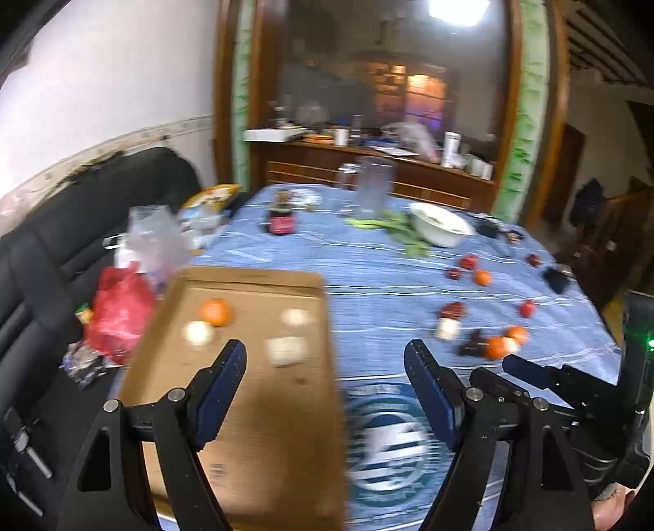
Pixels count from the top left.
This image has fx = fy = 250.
Say how far the red bag at 119,315 is from the shallow cardboard box at 245,392. No need to be exact.

Around 51 cm.

Need the farther of pixel 341,201 and pixel 123,204 from the camera.

Pixel 123,204.

Give me the depth of the dark jar at 281,219. No need to be exact.

Around 47 cm.

Can you tell how far the wooden sideboard at 310,160 is from the camera? No need to be exact.

Around 109 cm.

Between the red bag at 119,315 and the shallow cardboard box at 245,392, which is further from where the shot was taken?

The red bag.

Pixel 231,196 is how far from the camera? No need to be exact.

Around 114 cm.

Does pixel 160,275 appear closer to the camera than pixel 489,354 in this picture? Yes or no?

No.

How far off is pixel 348,80 from whoever took this picture? No need to be exact.

Around 97 cm.

